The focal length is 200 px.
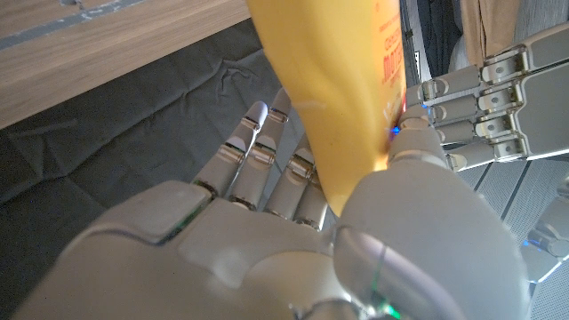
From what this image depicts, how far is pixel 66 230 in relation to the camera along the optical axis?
40.2 cm

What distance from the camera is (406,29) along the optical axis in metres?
0.854

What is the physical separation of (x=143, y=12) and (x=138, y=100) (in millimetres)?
252

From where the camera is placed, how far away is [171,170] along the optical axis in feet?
1.562

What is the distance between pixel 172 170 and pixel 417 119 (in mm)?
515

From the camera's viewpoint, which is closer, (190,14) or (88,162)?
(190,14)

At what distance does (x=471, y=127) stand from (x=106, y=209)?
625 mm

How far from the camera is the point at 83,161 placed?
0.397 meters

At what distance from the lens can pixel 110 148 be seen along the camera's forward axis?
1.358 feet

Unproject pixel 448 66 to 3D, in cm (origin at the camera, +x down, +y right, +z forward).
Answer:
(-69.6, 119.9, 147.6)

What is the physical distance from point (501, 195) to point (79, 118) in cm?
213.3

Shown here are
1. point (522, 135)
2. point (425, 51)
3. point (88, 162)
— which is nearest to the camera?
point (522, 135)

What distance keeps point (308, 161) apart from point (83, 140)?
19.77 inches

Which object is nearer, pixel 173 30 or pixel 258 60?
pixel 173 30

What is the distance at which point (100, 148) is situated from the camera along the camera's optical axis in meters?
0.407

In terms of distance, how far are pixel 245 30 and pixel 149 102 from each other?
11.20 inches

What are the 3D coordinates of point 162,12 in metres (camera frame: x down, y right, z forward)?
(-0.181, -0.160, 0.251)

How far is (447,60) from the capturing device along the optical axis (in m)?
1.461

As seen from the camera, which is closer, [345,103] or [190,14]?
[345,103]

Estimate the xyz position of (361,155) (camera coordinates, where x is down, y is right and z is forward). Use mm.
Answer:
(-5, 34, 91)

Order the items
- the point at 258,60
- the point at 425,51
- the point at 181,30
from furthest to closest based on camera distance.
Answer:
1. the point at 425,51
2. the point at 258,60
3. the point at 181,30

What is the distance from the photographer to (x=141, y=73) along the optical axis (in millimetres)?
418

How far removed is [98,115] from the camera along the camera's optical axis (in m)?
0.395
